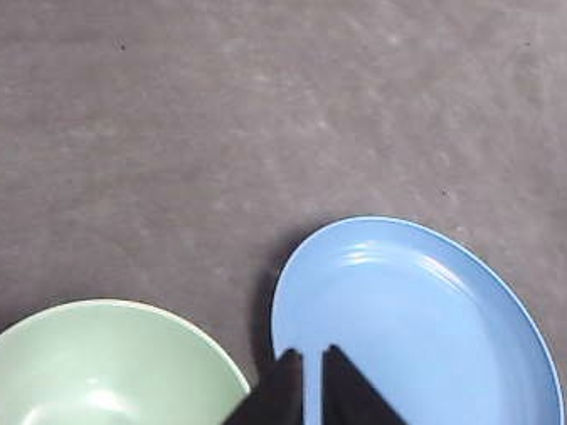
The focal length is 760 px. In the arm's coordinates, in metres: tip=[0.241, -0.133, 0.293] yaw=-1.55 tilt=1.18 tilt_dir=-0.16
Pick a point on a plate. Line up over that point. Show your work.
Plate: pixel (423, 316)
Spot straight below the gripper: below the image
Gap right in the image ≈ 0.187 m
Gap up in the image ≈ 0.231 m
Image right, in the arm's axes = (cos(yaw), sin(yaw)) = (cos(-1.55), sin(-1.55)) = (0.021, -1.000)
Image up, in the arm's axes = (-sin(yaw), cos(yaw)) = (1.000, 0.021)
Move = gap right × image right + gap up × image up = 0.187 × (0.021, -1.000) + 0.231 × (1.000, 0.021) = (0.235, -0.182) m
Goal = tip + move = (0.241, -0.133) + (0.235, -0.182) = (0.476, -0.315) m
Distance to move = √(0.235² + (-0.182)²) = 0.297 m
Lined up before the move (within 0.02 m)? 0.297 ≥ 0.02, so no
